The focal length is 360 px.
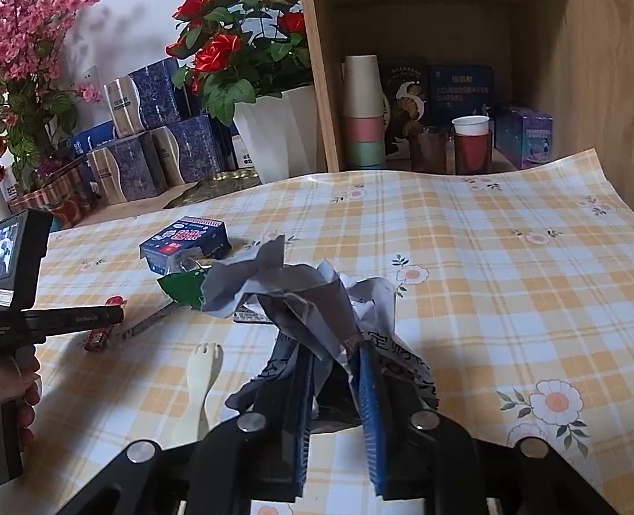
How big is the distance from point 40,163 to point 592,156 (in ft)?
4.847

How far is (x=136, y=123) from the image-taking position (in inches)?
30.71

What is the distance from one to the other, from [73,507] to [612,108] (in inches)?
27.61

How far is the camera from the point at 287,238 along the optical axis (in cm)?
43.6

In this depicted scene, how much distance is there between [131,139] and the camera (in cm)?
75.8

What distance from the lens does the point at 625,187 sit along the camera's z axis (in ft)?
1.483

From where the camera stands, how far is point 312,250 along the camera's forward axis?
0.402m

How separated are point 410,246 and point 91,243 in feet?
1.802

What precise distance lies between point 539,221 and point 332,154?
0.325m

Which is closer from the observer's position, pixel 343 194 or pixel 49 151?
pixel 343 194

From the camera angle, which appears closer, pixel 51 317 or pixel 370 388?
pixel 370 388

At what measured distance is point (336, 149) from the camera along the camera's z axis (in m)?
0.546

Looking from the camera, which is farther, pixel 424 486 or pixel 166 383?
pixel 166 383

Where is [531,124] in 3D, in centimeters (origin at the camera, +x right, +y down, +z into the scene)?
(38.9, -24.8, 54.0)

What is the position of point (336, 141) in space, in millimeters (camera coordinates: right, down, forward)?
(29, -183, 541)

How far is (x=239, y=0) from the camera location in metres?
0.517

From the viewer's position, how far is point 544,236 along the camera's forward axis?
13.78 inches
